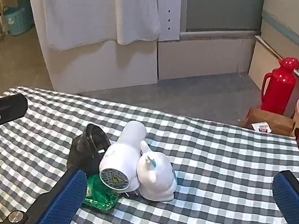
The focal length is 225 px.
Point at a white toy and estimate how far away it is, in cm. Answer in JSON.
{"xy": [157, 176], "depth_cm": 21.9}
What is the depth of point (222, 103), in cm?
118.7
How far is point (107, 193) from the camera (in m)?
0.233
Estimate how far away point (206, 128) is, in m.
0.337
